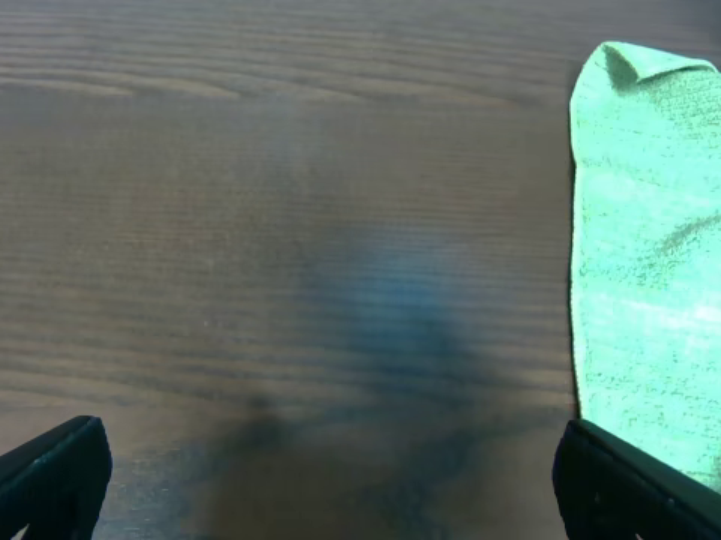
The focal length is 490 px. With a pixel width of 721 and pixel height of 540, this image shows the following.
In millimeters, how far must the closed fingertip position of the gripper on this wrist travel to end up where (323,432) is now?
94

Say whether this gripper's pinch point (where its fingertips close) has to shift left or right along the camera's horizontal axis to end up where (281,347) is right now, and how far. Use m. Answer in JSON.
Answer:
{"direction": "left", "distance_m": 0.026}

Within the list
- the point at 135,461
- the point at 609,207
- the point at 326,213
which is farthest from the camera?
the point at 609,207

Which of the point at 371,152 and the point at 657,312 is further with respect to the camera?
the point at 371,152

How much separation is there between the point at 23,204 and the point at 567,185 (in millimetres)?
276

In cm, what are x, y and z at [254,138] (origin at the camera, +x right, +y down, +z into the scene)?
(-5.8, -7.1, 26.1)

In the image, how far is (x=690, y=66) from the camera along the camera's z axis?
0.310m

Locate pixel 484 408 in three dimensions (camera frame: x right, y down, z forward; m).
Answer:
(0.049, 0.055, 0.196)

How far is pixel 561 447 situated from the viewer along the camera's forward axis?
0.097m

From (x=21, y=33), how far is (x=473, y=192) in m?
0.294

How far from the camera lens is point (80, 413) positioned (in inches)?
7.00

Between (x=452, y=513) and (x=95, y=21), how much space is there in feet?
1.136

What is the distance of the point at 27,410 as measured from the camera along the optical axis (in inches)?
6.93

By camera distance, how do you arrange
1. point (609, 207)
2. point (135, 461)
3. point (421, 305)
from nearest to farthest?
point (135, 461) < point (421, 305) < point (609, 207)

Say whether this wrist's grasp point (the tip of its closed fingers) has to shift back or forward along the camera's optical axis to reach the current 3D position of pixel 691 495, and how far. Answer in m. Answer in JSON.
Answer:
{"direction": "back", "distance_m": 0.029}

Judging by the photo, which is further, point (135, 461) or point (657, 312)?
point (657, 312)

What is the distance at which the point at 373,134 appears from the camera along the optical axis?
10.70 inches

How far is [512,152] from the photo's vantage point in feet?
0.902

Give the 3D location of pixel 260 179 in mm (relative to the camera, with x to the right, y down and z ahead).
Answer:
(-51, -46, 247)

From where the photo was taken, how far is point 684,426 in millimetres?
200

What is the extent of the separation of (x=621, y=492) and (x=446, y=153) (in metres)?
0.216

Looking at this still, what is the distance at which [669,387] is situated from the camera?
208 mm

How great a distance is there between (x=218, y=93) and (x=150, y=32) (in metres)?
0.076

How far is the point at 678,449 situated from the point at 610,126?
183mm

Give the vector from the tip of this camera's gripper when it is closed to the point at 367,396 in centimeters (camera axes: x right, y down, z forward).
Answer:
(1.0, 1.6, 9.9)

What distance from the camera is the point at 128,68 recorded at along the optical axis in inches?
11.13
